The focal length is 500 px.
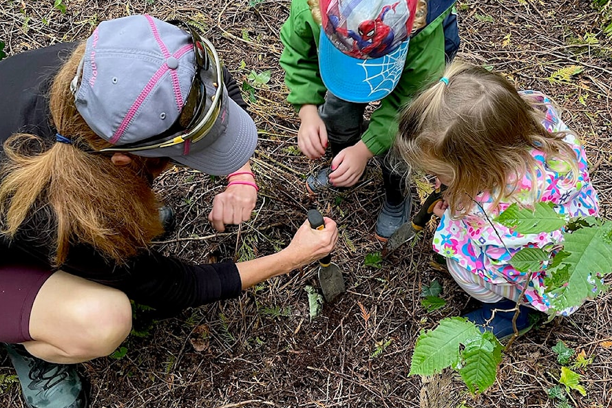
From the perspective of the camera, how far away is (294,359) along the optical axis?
2123 millimetres

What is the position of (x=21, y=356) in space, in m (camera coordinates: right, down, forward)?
(-1.16, 0.62, 2.02)

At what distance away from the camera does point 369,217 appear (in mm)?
2443

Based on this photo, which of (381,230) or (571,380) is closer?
(571,380)

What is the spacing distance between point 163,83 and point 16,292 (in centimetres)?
98

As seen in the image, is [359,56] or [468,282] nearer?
[359,56]

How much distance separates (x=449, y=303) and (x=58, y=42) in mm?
2559

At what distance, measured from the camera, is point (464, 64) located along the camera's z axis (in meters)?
1.73

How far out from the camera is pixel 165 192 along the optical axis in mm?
2443

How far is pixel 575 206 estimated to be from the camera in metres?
1.82

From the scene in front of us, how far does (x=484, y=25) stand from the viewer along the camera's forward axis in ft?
9.87

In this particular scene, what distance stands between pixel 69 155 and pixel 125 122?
198 mm

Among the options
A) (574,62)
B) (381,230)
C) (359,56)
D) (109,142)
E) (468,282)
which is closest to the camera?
(109,142)

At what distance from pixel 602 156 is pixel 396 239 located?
117 cm

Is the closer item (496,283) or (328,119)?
(496,283)

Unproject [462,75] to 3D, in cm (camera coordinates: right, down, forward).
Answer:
(51, -42, 164)

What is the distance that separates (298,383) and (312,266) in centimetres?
51

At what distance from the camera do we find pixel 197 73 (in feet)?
4.35

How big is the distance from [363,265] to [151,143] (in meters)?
1.28

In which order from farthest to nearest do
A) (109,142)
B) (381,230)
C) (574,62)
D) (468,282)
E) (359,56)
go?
(574,62), (381,230), (468,282), (359,56), (109,142)

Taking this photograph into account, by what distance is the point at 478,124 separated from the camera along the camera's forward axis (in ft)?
5.17

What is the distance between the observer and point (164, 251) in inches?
91.6

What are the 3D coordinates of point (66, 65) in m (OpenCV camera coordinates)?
(-0.66, -0.38, 1.36)
